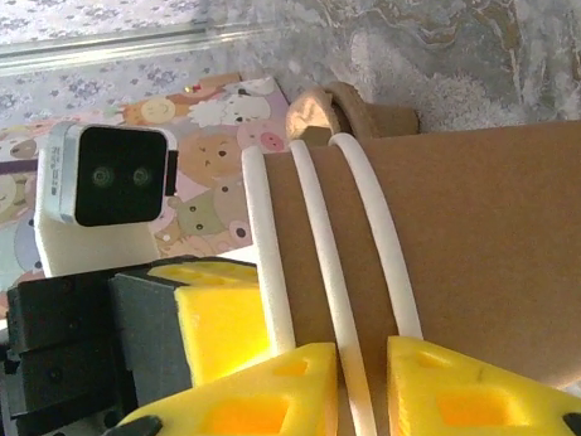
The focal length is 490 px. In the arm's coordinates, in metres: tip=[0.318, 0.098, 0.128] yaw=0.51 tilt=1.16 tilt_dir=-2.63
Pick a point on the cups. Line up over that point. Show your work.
Cups: at (532, 238)
Spot straight below the gripper: (498, 313)
Gap right in the image ≈ -0.005 m (measured parallel to the ground, though from here the point appears right of the landing spot)
Gap up in the image ≈ 0.012 m
Image right, in the arm's axes = (cos(yaw), sin(yaw)) = (cos(0.51), sin(0.51)) = (0.873, 0.488)
Image up, in the arm's axes = (-sin(yaw), cos(yaw)) = (-0.488, 0.873)
Move = gap right · image right + gap up · image up = -0.005 · (0.873, 0.488) + 0.012 · (-0.488, 0.873) = (-0.010, 0.008) m
Target = tip + move = (0.318, 0.098) + (-0.010, 0.008) = (0.308, 0.106) m
Distance to move = √((-0.010)² + 0.008²) = 0.013 m
Lined up already (within 0.02 m)? 0.013 < 0.02, so yes
